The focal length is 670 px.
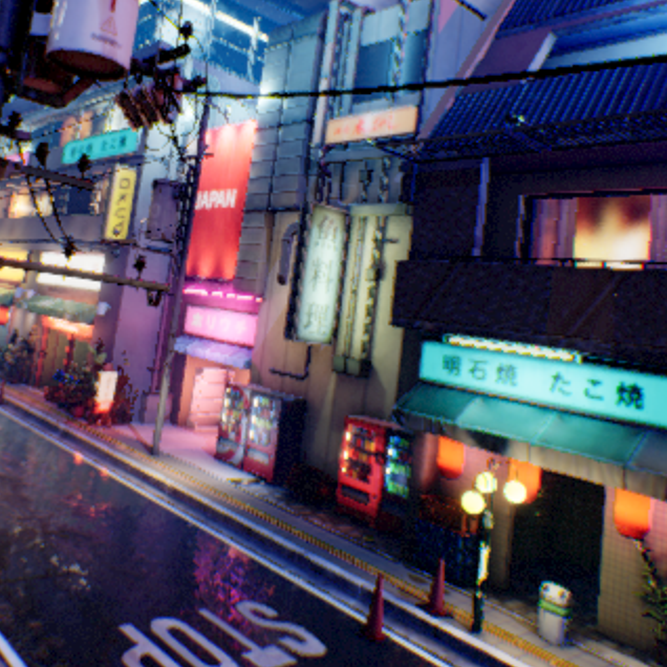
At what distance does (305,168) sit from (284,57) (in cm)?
366

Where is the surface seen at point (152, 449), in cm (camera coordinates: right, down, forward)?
(-486, 299, 1780)

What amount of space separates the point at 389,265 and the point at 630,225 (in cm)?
576

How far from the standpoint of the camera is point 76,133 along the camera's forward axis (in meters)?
26.1

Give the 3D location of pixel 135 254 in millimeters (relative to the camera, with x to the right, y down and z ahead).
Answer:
(-6549, -2606, 21219)

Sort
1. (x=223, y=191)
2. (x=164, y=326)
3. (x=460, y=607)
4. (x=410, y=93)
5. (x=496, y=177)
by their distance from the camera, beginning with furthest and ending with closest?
(x=164, y=326) → (x=223, y=191) → (x=410, y=93) → (x=496, y=177) → (x=460, y=607)

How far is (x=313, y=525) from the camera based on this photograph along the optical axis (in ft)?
47.7

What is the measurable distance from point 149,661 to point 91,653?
2.31 ft

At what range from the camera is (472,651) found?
10.6 m

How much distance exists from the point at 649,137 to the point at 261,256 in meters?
11.0

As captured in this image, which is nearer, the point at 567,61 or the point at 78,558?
the point at 78,558

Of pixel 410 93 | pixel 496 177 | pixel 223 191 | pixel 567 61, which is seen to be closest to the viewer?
pixel 496 177

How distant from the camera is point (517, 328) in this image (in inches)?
442

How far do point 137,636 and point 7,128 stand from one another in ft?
21.5

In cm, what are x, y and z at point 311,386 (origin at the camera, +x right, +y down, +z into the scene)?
(-69, 126, 1792)

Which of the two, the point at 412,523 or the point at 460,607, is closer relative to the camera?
the point at 460,607

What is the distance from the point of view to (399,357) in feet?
53.2

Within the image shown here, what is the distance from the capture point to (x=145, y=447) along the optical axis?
1851cm

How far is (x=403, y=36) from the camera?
16588mm

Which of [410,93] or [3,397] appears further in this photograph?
[3,397]

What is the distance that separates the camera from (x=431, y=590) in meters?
11.4

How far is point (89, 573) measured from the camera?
1041 cm

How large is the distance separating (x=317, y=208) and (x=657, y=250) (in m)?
7.34
